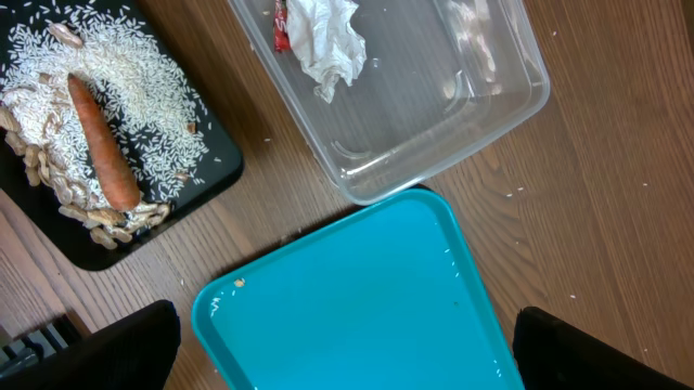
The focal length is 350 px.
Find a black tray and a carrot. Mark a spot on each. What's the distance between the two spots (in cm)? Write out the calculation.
Black tray: at (88, 255), depth ≈ 33.6 cm
Carrot: at (114, 173), depth ≈ 31.1 cm
Offset in the image plane ≈ 8.7 cm
Depth offset = 33.6 - 31.1 = 2.5 cm
Total distance = √(offset in the image plane² + depth offset²) = √(8.7² + 2.5²) = 9.1 cm
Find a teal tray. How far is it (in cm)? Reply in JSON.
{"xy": [358, 312], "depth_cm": 40.0}
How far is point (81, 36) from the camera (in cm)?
30.8
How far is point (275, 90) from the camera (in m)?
0.346
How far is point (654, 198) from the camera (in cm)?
42.6
